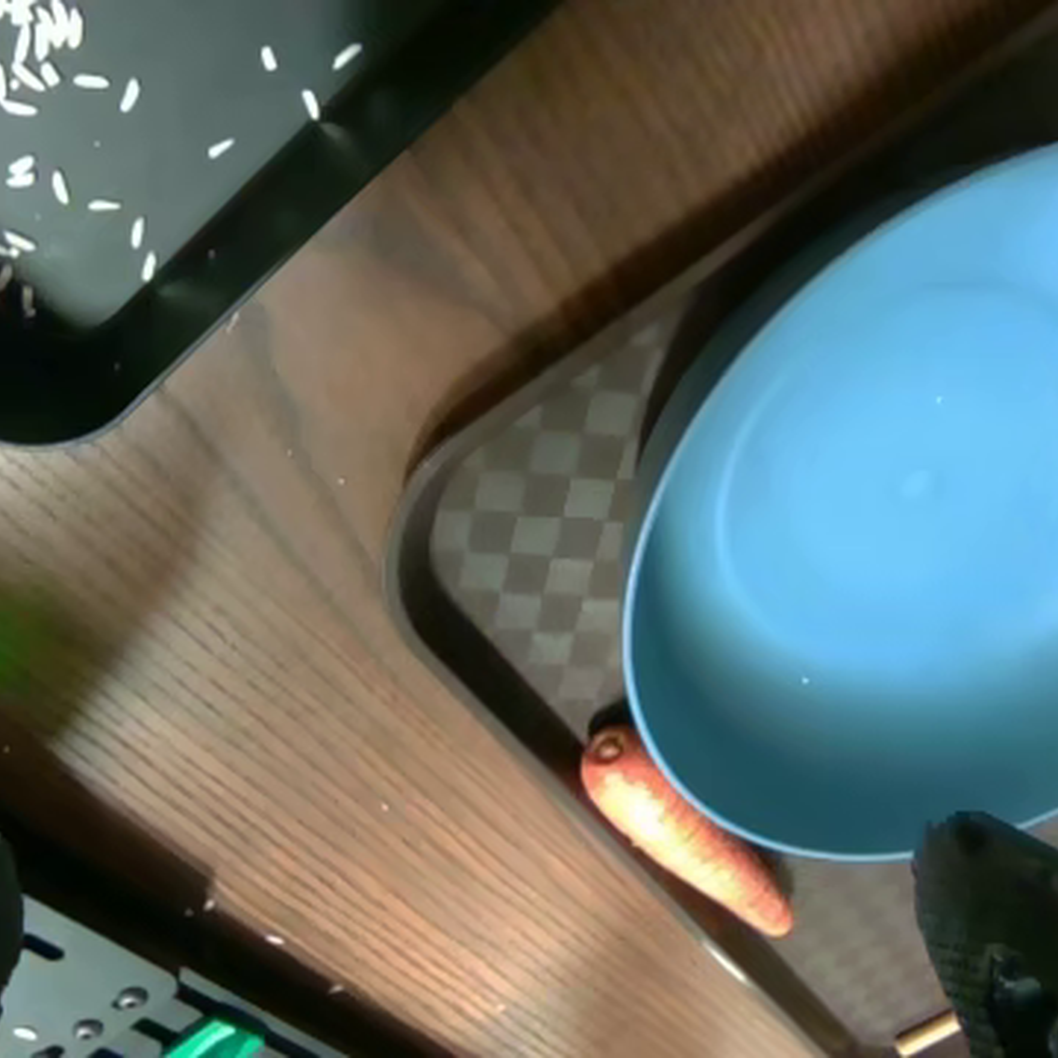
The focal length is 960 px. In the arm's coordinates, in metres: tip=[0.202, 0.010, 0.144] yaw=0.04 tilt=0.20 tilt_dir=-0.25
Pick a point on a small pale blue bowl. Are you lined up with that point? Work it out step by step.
Small pale blue bowl: at (1024, 480)
Spot straight below the gripper: (333, 361)
Offset right in the picture ≈ 0.194 m
Offset up in the picture ≈ -0.044 m
Picture right, in the arm's axes = (cos(yaw), sin(yaw)) = (cos(0.04), sin(0.04)) = (0.999, 0.040)
Picture up, in the arm's axes = (-sin(yaw), cos(yaw)) = (-0.040, 0.999)
Move = offset right · picture right + offset up · picture up = 0.194 · (0.999, 0.040) + (-0.044) · (-0.040, 0.999) = (0.196, -0.036) m
Goal = tip + move = (0.202, 0.010) + (0.196, -0.036) = (0.398, -0.026) m
Distance to move = √(0.196² + (-0.036)²) = 0.199 m
Lined up (within 0.02 m)? 0.199 ≥ 0.02, so no
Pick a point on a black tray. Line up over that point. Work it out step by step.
Black tray: at (30, 380)
Spot straight below the gripper: (333, 361)
Offset right in the picture ≈ -0.064 m
Offset up in the picture ≈ 0.006 m
Picture right, in the arm's axes = (cos(yaw), sin(yaw)) = (cos(0.04), sin(0.04)) = (0.999, 0.040)
Picture up, in the arm's axes = (-sin(yaw), cos(yaw)) = (-0.040, 0.999)
Move = offset right · picture right + offset up · picture up = -0.064 · (0.999, 0.040) + 0.006 · (-0.040, 0.999) = (-0.064, 0.003) m
Goal = tip + move = (0.202, 0.010) + (-0.064, 0.003) = (0.138, 0.013) m
Distance to move = √((-0.064)² + 0.003²) = 0.064 m
Lined up to begin with (within 0.02 m)? 0.064 ≥ 0.02, so no
